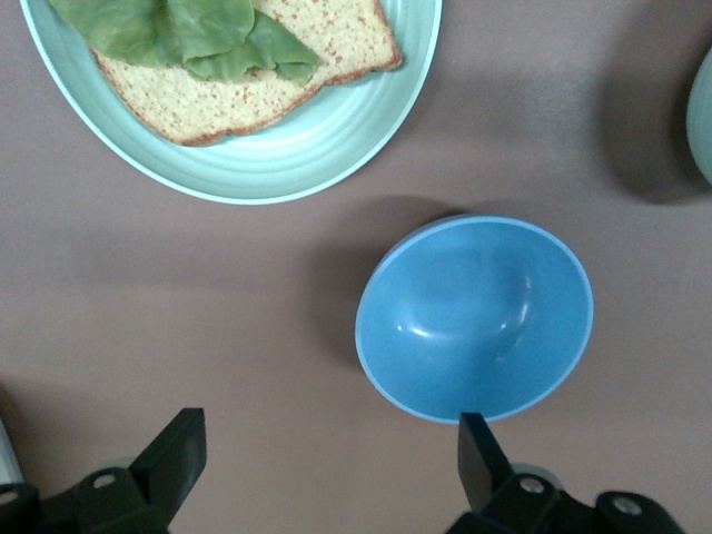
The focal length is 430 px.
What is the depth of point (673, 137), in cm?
26.0
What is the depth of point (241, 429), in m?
0.340
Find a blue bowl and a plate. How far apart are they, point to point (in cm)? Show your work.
Blue bowl: pixel (475, 314), depth ≈ 29.5 cm
Plate: pixel (329, 138), depth ≈ 24.6 cm
Offset across the image ≈ 14.3 cm
Depth offset = 29.5 - 24.6 = 4.9 cm
Straight-line distance = sqrt(offset across the image^2 + depth offset^2) = sqrt(14.3^2 + 4.9^2) = 15.1 cm
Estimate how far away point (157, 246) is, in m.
0.278
